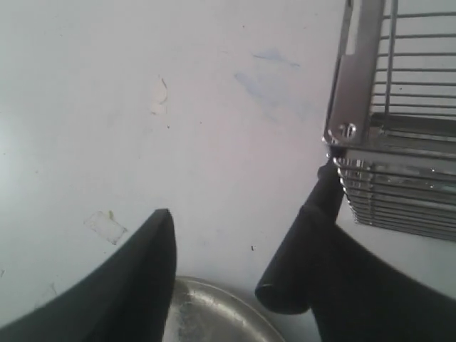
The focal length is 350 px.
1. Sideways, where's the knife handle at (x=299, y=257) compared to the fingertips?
1.8 cm to the right
